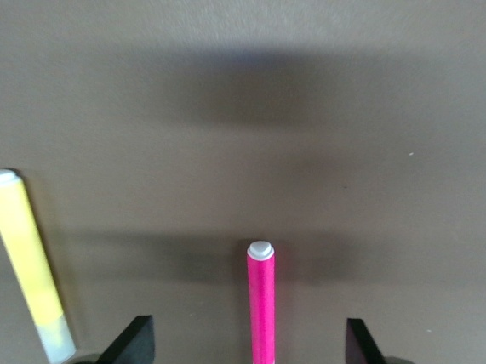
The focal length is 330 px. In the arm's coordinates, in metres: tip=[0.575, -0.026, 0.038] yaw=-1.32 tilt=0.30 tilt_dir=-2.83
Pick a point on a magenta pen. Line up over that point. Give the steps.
Magenta pen: at (260, 251)
Going straight down, the gripper lands at: (254, 283)
Gap right in the picture ≈ 0.004 m
Gap up in the picture ≈ 0.020 m
Picture right, in the arm's axes = (cos(yaw), sin(yaw)) = (cos(-1.32), sin(-1.32)) = (0.248, -0.969)
Picture up, in the arm's axes = (-sin(yaw), cos(yaw)) = (0.969, 0.248)
Move = gap right × picture right + gap up × picture up = 0.004 × (0.248, -0.969) + 0.020 × (0.969, 0.248) = (0.020, 0.001) m
Target = tip + move = (0.575, -0.026) + (0.020, 0.001) = (0.595, -0.025) m
Distance to move = √(0.020² + 0.001²) = 0.02002 m
Already lined up (within 0.02 m)? 0.02002 ≥ 0.02, so no
